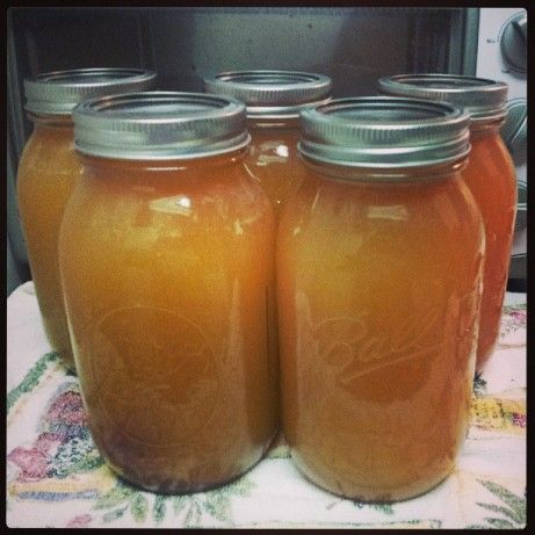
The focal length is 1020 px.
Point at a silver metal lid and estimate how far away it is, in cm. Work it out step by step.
Position in the image: (159, 127)
Opposite edges: (76, 127), (245, 124)
Span in pixels = √((245 - 76)² + (127 - 124)²) = 169 px
Actual span ≈ 9.1 cm
Depth = focal length × actual span / span in pixels = 1020 × 9.1 / 169 = 54.9 cm
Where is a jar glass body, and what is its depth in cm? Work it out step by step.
Position in the image: (172, 316)
Opposite edges: (158, 163), (188, 490)
Span in pixels = √((188 - 158)² + (490 - 163)²) = 328 px
Actual span ≈ 18.7 cm
Depth = focal length × actual span / span in pixels = 1020 × 18.7 / 328 = 58.2 cm
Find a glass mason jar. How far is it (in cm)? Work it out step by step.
Position in the image: (378, 296)
Opposite edges: (371, 498), (385, 98)
Span in pixels = √((385 - 371)² + (498 - 98)²) = 400 px
Actual span ≈ 22.2 cm
Depth = focal length × actual span / span in pixels = 1020 × 22.2 / 400 = 56.6 cm
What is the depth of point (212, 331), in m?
0.578
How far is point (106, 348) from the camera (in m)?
0.588
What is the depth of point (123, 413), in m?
0.601
